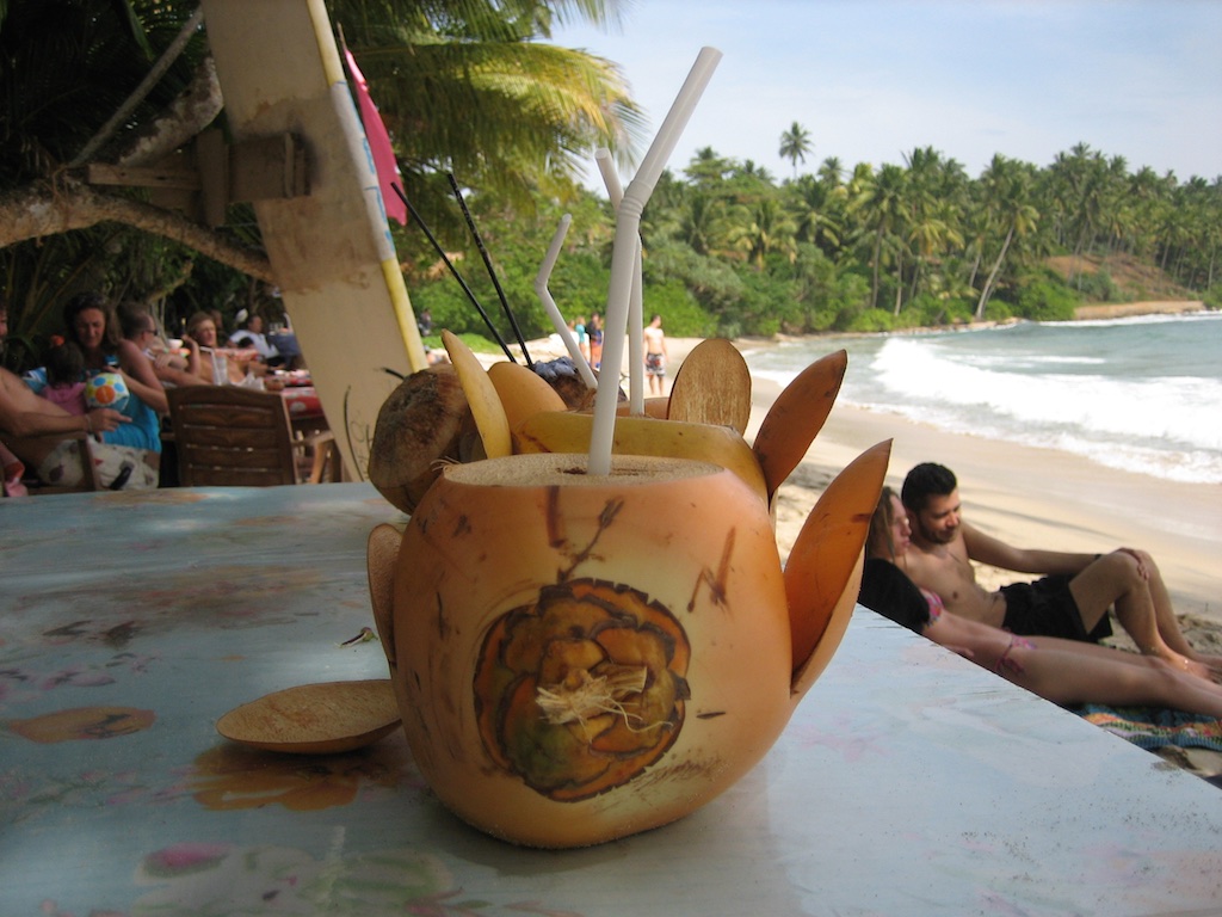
[request] Tell me which of the carved coconut drink @ (594, 641) and the coconut spoon shaped shell @ (314, 718) sits nearer to the lens. Reply in plain English.
[reply] The carved coconut drink is nearer the lens.
[request] Camera distance of the white bending straw @ (630, 242)? Reply in plain English.
[reply] I'd say 511 millimeters.
[request] how wide would u say the carved coconut drink @ (594, 641) is
Reply in plain English.
[reply] My estimate is 175 millimeters.
[request] How far away from the viewer does the black straw @ (491, 268) sit? Reply in plain English.
[reply] 764 millimeters from the camera.
